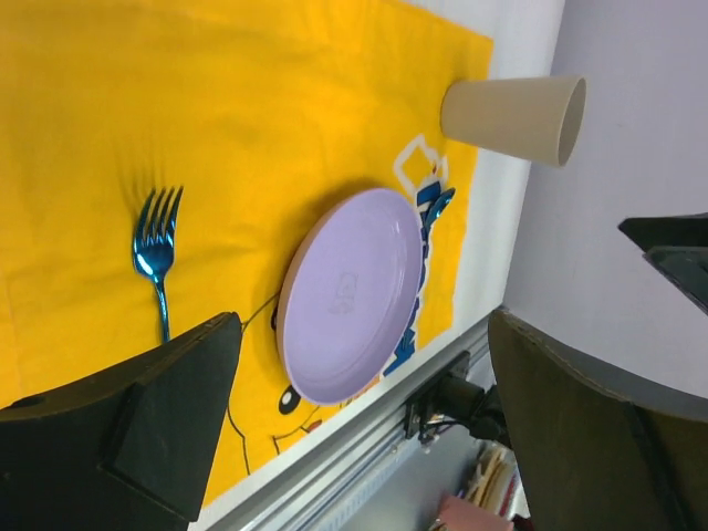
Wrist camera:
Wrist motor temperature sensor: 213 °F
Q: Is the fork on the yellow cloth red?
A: No, it's metallic blue.
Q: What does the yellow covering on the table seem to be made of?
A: It seems to be made of fabric.
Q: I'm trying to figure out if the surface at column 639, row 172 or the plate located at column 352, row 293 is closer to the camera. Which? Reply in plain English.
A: Looking at the surface at column 639, row 172 and the plate located at column 352, row 293, what sits nearer the lens is the plate located at column 352, row 293.
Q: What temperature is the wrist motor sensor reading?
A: The wrist motor sensor is reading 213 °F.
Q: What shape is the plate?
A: The plate looks round, though the camera angle makes it appear oval.
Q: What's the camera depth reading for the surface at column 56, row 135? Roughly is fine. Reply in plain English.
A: The distance from the camera to the surface at column 56, row 135 is 0.19m.
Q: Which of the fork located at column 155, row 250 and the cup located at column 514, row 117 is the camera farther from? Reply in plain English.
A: Of the fork located at column 155, row 250 and the cup located at column 514, row 117, the more remote from the camera is the cup.
